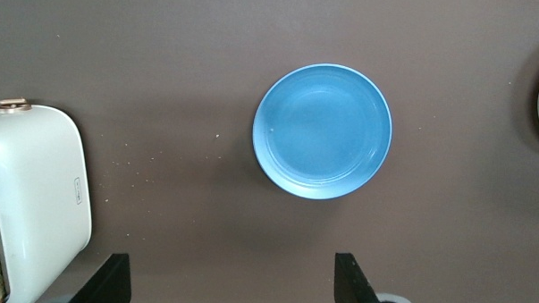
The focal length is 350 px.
Prompt: In an unaltered print of this photo, which half, right or left, should you tell a friend to check for the toaster?
A) left
B) right
Response: A

Prompt: If the image were rotated by four quarter turns, would the toaster sit on the left or right?
A) left
B) right
Response: A

